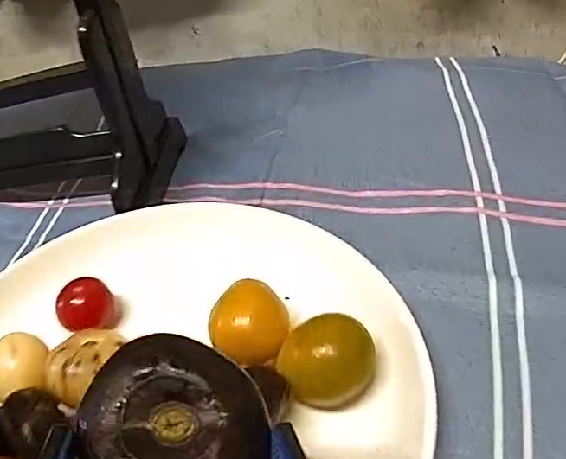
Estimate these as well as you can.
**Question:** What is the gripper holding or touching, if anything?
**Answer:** The gripper seems to be holding a large, round, very dark purple fruit or vegetable.

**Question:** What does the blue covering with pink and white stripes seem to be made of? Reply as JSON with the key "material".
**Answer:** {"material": "fabric"}

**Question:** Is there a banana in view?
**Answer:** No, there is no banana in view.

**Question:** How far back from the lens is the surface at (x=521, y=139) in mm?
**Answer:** 337

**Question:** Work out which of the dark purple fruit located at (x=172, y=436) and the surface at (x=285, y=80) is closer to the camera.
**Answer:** dark purple fruit located at (x=172, y=436)

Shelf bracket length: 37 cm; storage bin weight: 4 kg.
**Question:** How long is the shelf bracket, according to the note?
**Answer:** The shelf bracket is 37 cm long.

